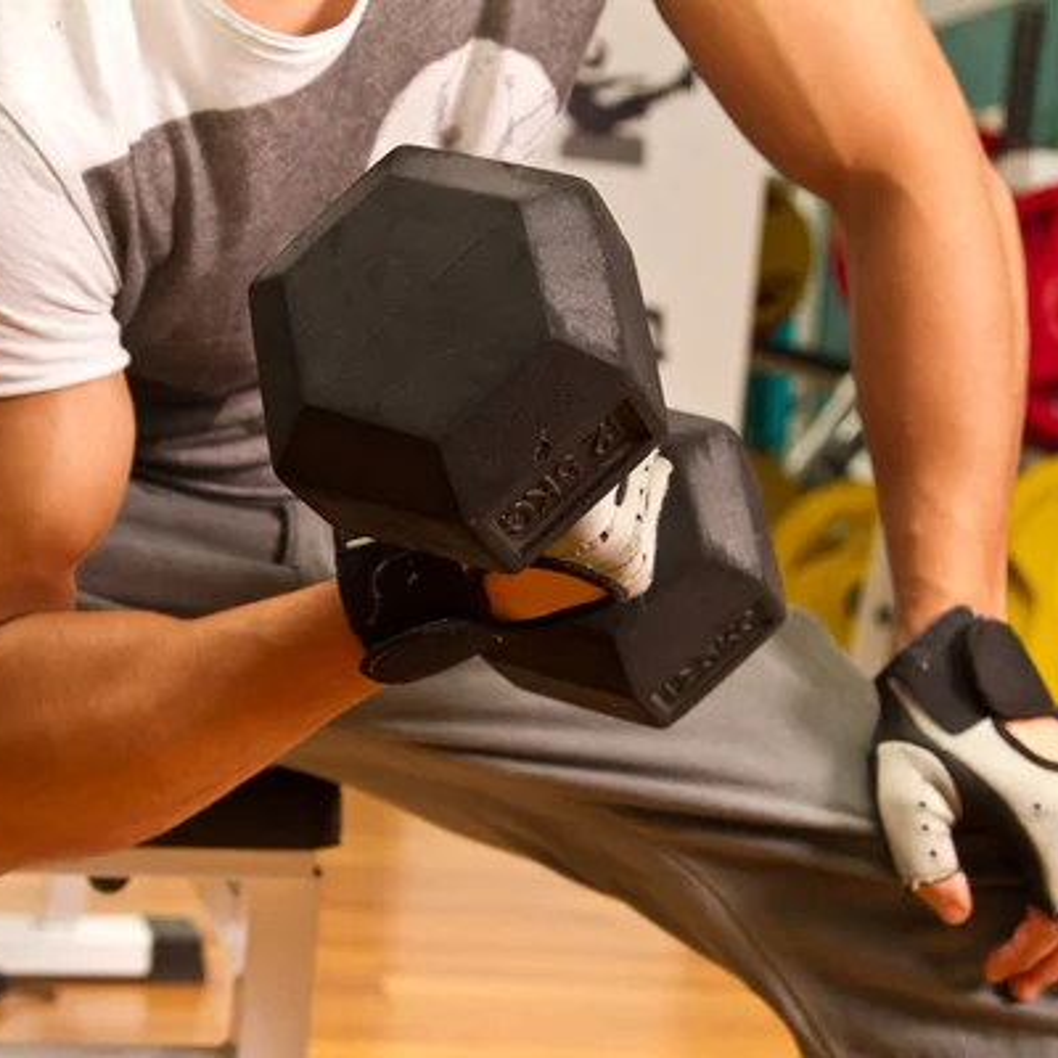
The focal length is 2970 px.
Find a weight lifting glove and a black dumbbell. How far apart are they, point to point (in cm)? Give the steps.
Weight lifting glove: pixel (453, 593), depth ~ 121.2 cm
Black dumbbell: pixel (506, 413), depth ~ 107.6 cm
Gap across the image ~ 7.0 cm
Depth gap = 121.2 - 107.6 = 13.6 cm
Distance = sqrt(gap across the image**2 + depth gap**2) = sqrt(7.0**2 + 13.6**2) = 15.3 cm
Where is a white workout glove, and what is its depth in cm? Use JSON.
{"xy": [993, 771], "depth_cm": 142.8}
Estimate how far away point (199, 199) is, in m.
1.403
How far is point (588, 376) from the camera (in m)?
1.085
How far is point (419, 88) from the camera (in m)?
1.468
